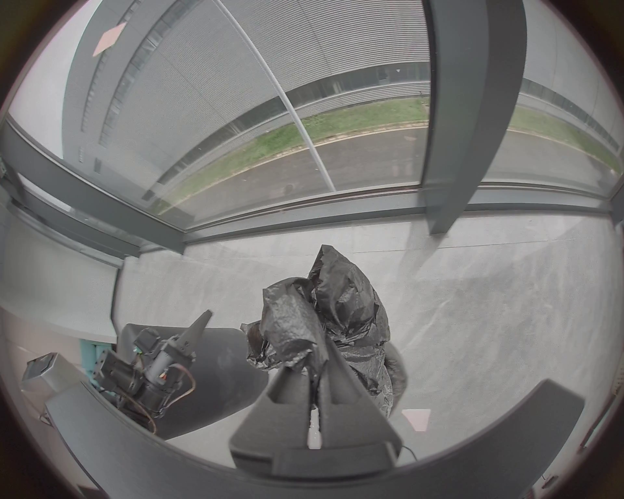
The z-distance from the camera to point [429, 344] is 0.39 m.
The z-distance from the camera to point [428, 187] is 0.42 m.
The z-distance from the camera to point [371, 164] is 0.45 m.
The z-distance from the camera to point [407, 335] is 0.42 m.
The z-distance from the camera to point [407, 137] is 0.34 m.
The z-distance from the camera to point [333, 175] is 0.52 m.
